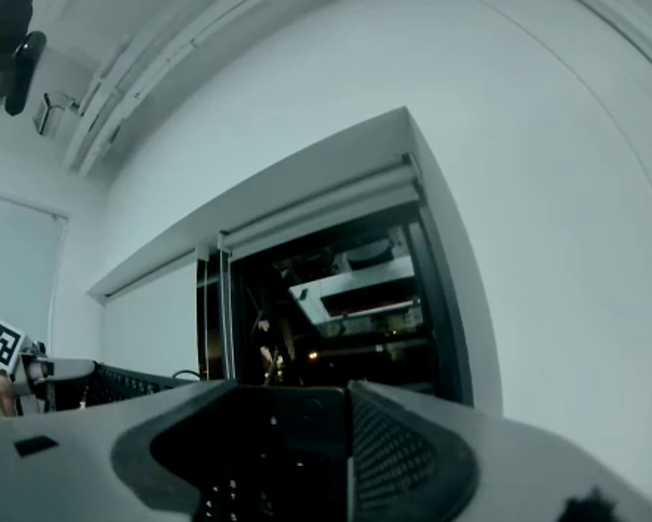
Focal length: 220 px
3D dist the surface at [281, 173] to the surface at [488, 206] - 50.1 cm.
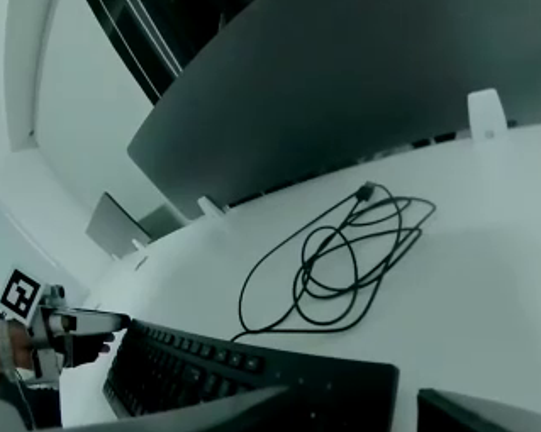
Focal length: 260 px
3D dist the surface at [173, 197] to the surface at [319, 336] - 58.7 cm.
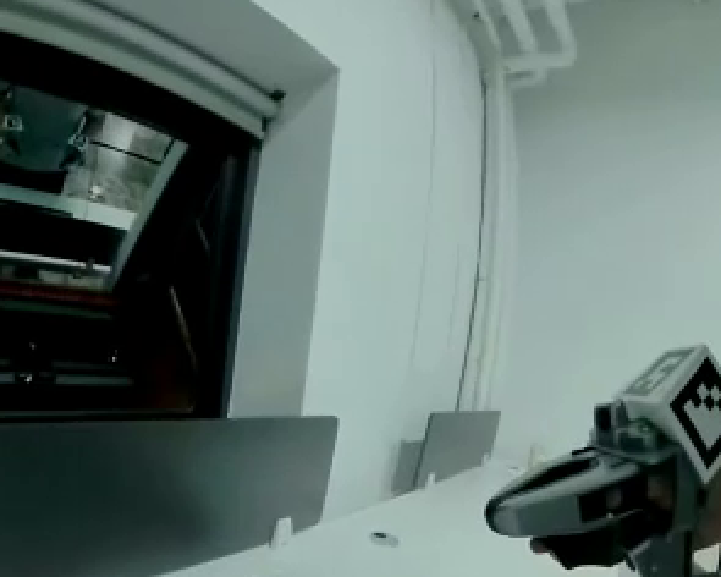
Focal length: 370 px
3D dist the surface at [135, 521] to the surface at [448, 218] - 135.4 cm.
